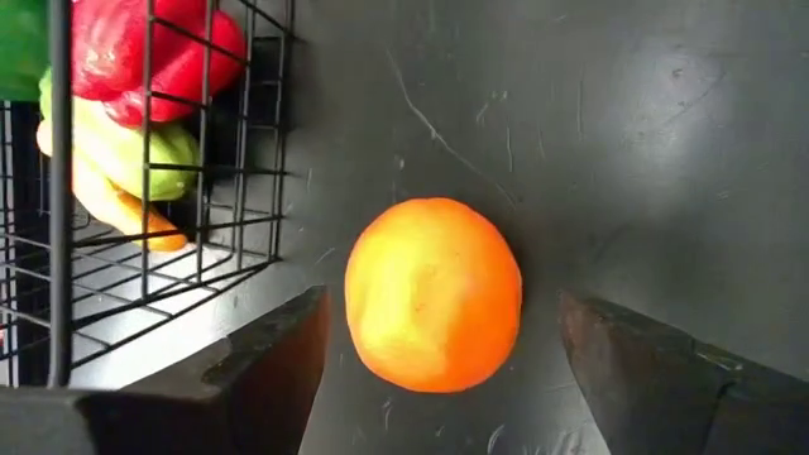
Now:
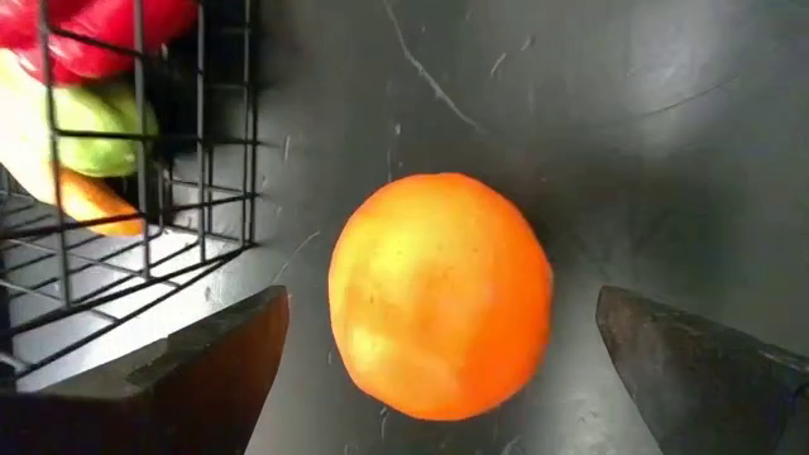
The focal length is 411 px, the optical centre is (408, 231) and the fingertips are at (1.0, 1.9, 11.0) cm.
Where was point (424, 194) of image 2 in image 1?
[418, 213]
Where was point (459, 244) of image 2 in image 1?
[445, 250]
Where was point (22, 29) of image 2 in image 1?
[114, 87]
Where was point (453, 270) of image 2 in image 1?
[440, 270]
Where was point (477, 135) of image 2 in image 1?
[464, 168]
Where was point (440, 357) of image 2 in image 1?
[429, 334]
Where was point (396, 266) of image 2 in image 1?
[397, 267]
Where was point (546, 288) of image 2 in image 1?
[512, 286]
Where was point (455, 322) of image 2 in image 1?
[443, 310]
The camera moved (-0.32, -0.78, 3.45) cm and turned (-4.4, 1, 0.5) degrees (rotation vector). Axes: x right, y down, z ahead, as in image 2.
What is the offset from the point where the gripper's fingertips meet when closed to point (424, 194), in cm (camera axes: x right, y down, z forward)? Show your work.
Match in image 1: (418, 213)
Lens distortion: small
With the camera's turn undone = (418, 213) rotated by (4.4, -1, -0.5) degrees = (411, 181)
Parallax in x = 411 - 424 = -13 px
Pixels from centre = 411 - 408 = 3 px
Depth = (focal length * move right - pixels from centre * move ahead) / parallax = (411 * (-0.32) - 3 * 3.45) / (-13) = (-131.52 - 10.35) / (-13) = -141.87 / (-13) = 10.9 cm
Right of the camera = (x - centre x) * depth / focal length = (424 - 408) * 10.9 / 411 = 0.4 cm
Down from the camera = (y - centre y) * depth / focal length = (194 - 231) * 10.9 / 411 = -1.0 cm
Offset = (right, down, depth) - fingertips = (0.4, -1.0, 10.9) - (1.0, 1.9, 11.0) = (-0.6, -2.9, -0.1) cm
Between the fingers? no
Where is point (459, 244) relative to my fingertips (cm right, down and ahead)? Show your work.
Match in image 1: (445, 250)
Lens distortion: small
With the camera's turn undone = (445, 250) rotated by (4.4, -1, -0.5) degrees = (438, 218)
Parallax in y = 218 - 244 = -26 px
Pixels from centre = 218 - 231 = -13 px
Depth = (focal length * move down - pixels from centre * move ahead) / parallax = (411 * (-0.78) - (-13) * 3.45) / (-26) = (-320.58 - (-44.85)) / (-26) = -275.73 / (-26) = 10.6 cm
Right of the camera = (x - centre x) * depth / focal length = (459 - 408) * 10.6 / 411 = 1.3 cm
Down from the camera = (y - centre y) * depth / focal length = (244 - 231) * 10.6 / 411 = 0.3 cm
Offset = (right, down, depth) - fingertips = (1.3, 0.3, 10.6) - (1.0, 1.9, 11.0) = (0.3, -1.6, -0.4) cm
Between the fingers? maybe
